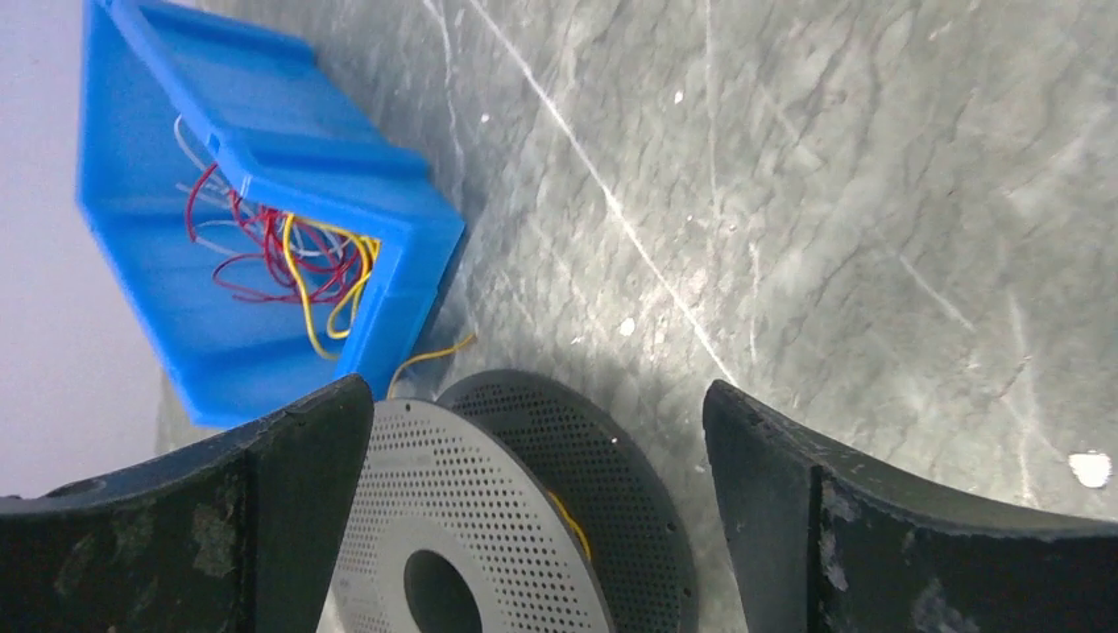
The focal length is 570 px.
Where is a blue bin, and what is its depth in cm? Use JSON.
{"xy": [183, 62], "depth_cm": 28.0}
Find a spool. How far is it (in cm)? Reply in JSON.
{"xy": [514, 534], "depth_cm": 22.4}
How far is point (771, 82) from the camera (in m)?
0.205
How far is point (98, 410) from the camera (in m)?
0.631
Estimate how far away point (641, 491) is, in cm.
26.0
